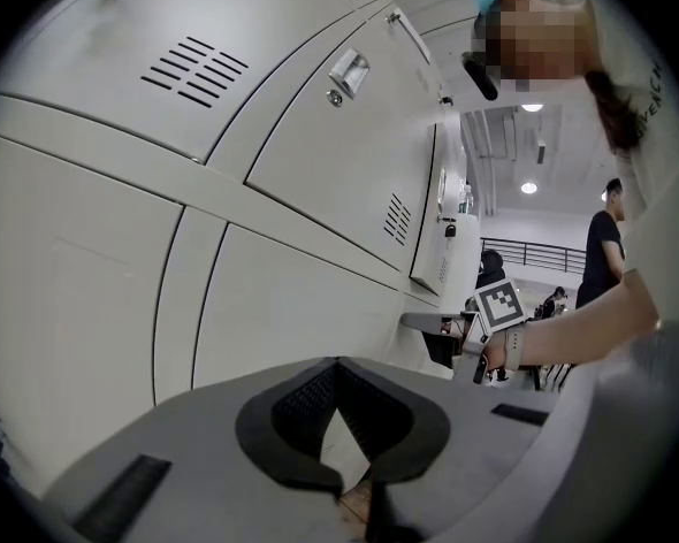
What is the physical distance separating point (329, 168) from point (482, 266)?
1.57 meters

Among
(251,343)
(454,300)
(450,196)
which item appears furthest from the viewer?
(454,300)

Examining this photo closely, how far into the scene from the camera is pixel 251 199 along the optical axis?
118 mm

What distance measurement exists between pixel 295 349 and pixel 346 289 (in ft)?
0.29

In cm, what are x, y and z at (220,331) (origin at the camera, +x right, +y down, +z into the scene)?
(-9.3, 4.8, 11.6)

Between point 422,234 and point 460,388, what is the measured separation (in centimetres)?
30.5

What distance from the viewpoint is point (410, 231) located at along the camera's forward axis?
290mm

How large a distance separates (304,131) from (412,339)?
44.0cm

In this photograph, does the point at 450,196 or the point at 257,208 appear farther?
the point at 450,196

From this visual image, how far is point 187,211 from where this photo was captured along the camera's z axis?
0.09 m

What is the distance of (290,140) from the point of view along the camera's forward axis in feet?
0.42

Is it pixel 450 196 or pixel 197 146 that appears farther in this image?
pixel 450 196

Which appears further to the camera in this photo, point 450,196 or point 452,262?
point 452,262

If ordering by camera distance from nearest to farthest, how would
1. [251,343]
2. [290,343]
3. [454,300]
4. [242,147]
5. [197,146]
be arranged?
[197,146]
[242,147]
[251,343]
[290,343]
[454,300]

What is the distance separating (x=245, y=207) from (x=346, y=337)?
18.7 centimetres

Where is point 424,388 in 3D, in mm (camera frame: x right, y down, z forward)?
(39, 53, 66)

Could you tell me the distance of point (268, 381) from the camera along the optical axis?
73 mm

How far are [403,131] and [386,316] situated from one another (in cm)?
32.0

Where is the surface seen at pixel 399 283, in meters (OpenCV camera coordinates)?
(0.104, 0.021, 0.292)

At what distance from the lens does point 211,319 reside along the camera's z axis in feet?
0.36

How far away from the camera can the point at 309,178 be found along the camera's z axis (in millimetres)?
147

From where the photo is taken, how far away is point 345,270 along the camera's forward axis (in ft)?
0.65

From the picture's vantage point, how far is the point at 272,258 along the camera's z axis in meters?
0.14
